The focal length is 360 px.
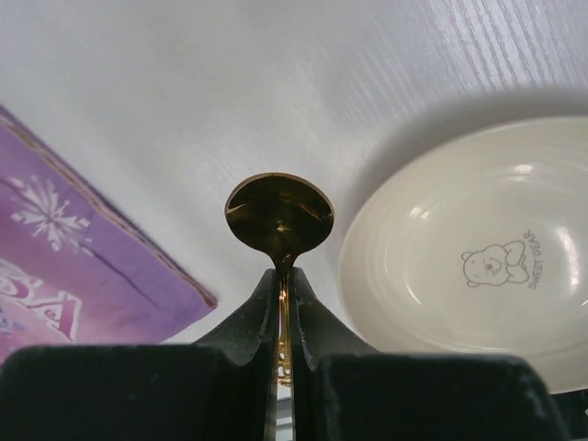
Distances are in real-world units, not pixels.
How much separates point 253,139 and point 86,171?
13.0 centimetres

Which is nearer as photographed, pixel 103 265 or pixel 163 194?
pixel 163 194

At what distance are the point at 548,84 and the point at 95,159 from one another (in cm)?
27.3

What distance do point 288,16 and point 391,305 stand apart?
19.9cm

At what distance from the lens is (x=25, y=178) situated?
0.270 m

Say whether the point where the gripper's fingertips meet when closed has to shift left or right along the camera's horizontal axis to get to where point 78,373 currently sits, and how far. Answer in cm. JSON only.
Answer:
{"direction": "left", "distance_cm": 1.6}

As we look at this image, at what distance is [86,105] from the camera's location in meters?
0.228

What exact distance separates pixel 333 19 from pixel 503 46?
81 mm

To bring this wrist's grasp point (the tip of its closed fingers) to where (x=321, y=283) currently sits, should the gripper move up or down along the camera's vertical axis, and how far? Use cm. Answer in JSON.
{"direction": "down", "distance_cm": 2.4}

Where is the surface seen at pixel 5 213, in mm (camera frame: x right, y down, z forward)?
(-239, -8, 295)

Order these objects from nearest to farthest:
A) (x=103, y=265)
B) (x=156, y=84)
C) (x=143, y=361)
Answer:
(x=143, y=361)
(x=156, y=84)
(x=103, y=265)

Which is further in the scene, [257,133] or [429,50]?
[257,133]

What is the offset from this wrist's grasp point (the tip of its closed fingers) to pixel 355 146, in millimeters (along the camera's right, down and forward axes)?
(39, -64, 58)

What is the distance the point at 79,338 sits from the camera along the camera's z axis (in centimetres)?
37.8

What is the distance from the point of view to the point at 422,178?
0.671 ft

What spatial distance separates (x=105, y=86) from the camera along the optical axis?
0.219 metres

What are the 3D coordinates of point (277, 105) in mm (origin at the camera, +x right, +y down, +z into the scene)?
(-10, -67, 204)

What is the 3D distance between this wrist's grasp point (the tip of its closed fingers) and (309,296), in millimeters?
40

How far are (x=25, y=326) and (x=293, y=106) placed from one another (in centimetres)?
38.7

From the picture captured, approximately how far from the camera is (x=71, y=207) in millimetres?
276

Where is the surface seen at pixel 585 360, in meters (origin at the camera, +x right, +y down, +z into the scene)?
(0.196, 0.092, 0.240)

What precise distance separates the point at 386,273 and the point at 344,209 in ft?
0.184

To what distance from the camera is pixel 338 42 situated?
0.591 feet

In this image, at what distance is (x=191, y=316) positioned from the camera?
0.317 m

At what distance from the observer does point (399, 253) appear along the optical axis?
0.236m

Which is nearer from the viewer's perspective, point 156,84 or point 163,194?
point 156,84

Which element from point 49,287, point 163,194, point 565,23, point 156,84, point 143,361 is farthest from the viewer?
point 49,287
